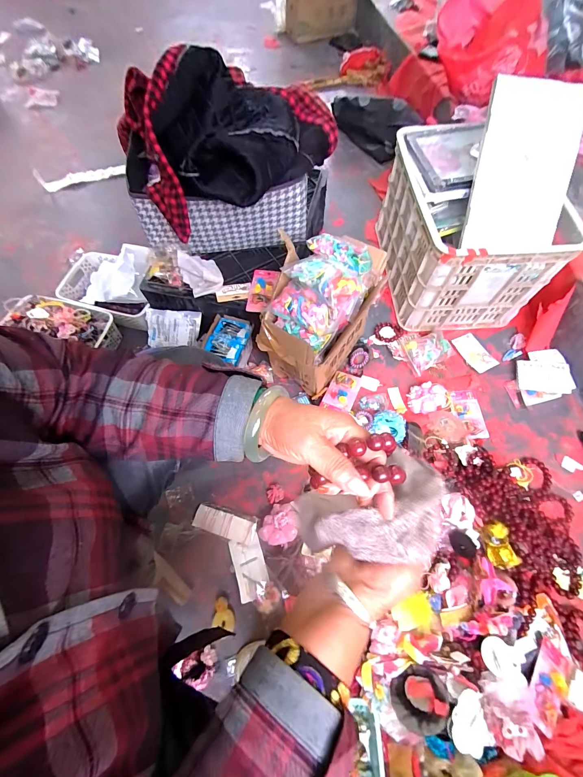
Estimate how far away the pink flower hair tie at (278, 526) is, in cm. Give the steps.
Opposite edges: (278, 504), (278, 546)
Physical size ≈ 9.5 cm
Size in pixels = 546 - 504 = 42 px
Focal length ≈ 310 px
Depth = focal length * physical size / size in pixels = 310 * 9.5 / 42 = 70.1 cm
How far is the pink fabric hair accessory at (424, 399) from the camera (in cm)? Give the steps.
Opposite edges: (406, 397), (447, 397)
Physical size ≈ 10.9 cm
Size in pixels = 447 - 406 = 41 px
Depth = focal length * physical size / size in pixels = 310 * 10.9 / 41 = 82.4 cm
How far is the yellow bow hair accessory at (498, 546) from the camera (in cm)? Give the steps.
Opposite edges: (488, 523), (509, 570)
Physical size ≈ 10.8 cm
Size in pixels = sqrt((509 - 488)^2 + (570 - 523)^2) = 51 px
Depth = focal length * physical size / size in pixels = 310 * 10.8 / 51 = 65.6 cm
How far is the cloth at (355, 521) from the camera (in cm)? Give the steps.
Opposite edges: (295, 508), (441, 508)
Physical size ≈ 14.9 cm
Size in pixels = 441 - 295 = 146 px
Depth = focal length * physical size / size in pixels = 310 * 14.9 / 146 = 31.6 cm
